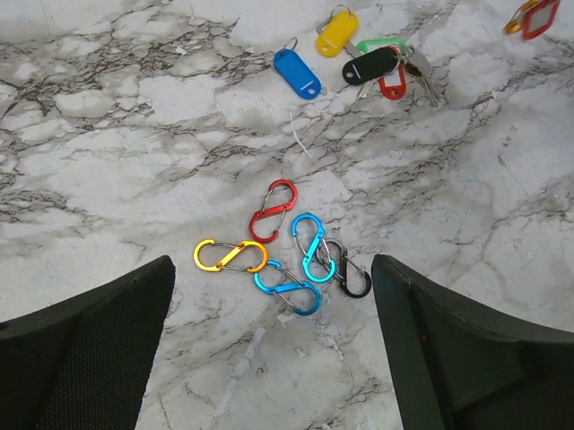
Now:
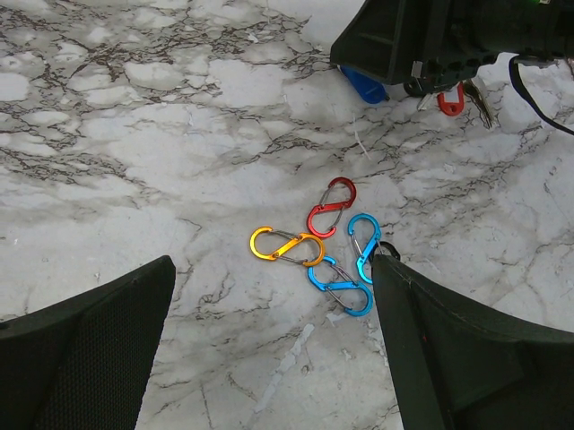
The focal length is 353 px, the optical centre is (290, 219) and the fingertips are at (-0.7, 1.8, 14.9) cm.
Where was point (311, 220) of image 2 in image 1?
[253, 226]
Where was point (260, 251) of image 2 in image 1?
[204, 263]
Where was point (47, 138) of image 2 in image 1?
out of view
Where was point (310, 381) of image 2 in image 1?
[266, 382]
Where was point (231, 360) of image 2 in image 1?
[186, 371]
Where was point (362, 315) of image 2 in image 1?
[312, 313]
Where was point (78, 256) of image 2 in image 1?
[29, 291]
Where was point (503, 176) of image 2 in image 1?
[453, 155]
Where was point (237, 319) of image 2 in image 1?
[188, 331]
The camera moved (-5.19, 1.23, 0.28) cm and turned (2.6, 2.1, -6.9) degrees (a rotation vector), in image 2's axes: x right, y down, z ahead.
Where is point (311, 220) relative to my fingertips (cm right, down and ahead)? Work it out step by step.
Match in image 1: (253, 226)
Lens distortion: small
With the camera's turn undone = (253, 226) rotated by (-2.6, -2.1, 6.9) degrees = (238, 237)
Disparity in x = 238 - 311 = -73 px
Pixels from centre = 238 - 290 = -52 px
Depth = (focal length × move right - pixels from centre × move ahead) / disparity = (353 × (-5.19) - (-52) × 0.28) / (-73) = (-1832.07 - (-14.56)) / (-73) = -1817.51 / (-73) = 24.9 cm
Right of the camera = (x - centre x) × depth / focal length = (311 - 290) × 24.9 / 353 = 1.5 cm
Down from the camera = (y - centre y) × depth / focal length = (220 - 219) × 24.9 / 353 = 0.1 cm
From the fingertips = (right, down, depth) - fingertips = (1.5, 0.1, 24.9) - (-0.7, 1.8, 14.9) = (2.2, -1.7, 10.0) cm
Between the fingers? no
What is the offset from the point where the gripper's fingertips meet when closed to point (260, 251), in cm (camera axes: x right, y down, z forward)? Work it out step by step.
Match in image 1: (204, 263)
Lens distortion: small
With the camera's turn undone = (204, 263) rotated by (-2.6, -2.1, 6.9) degrees = (184, 268)
Disparity in x = 184 - 260 = -76 px
Pixels from centre = 184 - 290 = -106 px
Depth = (focal length × move right - pixels from centre × move ahead) / disparity = (353 × (-5.19) - (-106) × 0.28) / (-76) = (-1832.07 - (-29.68)) / (-76) = -1802.39 / (-76) = 23.7 cm
Right of the camera = (x - centre x) × depth / focal length = (260 - 290) × 23.7 / 353 = -2.0 cm
Down from the camera = (y - centre y) × depth / focal length = (251 - 219) × 23.7 / 353 = 2.1 cm
From the fingertips = (right, down, depth) - fingertips = (-2.0, 2.1, 23.7) - (-0.7, 1.8, 14.9) = (-1.3, 0.3, 8.8) cm
Between the fingers? no
